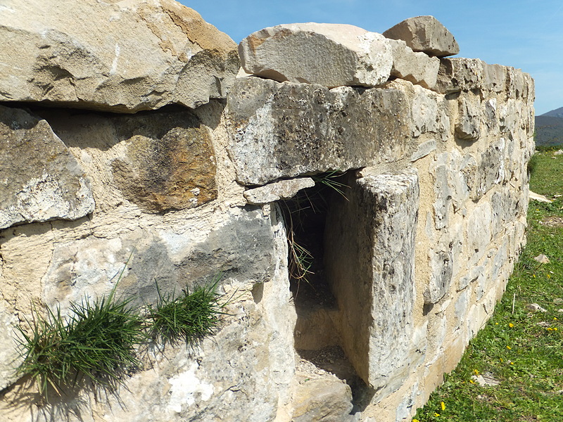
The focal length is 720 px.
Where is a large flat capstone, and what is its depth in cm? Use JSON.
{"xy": [313, 128], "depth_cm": 155.0}
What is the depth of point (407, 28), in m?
1.97
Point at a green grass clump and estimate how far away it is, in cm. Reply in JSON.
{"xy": [81, 344], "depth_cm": 121.3}
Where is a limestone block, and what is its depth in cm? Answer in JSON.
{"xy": [160, 260], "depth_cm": 133.4}
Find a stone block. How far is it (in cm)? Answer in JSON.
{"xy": [375, 275], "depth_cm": 170.8}
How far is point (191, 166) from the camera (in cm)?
135.2
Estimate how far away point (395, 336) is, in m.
1.77
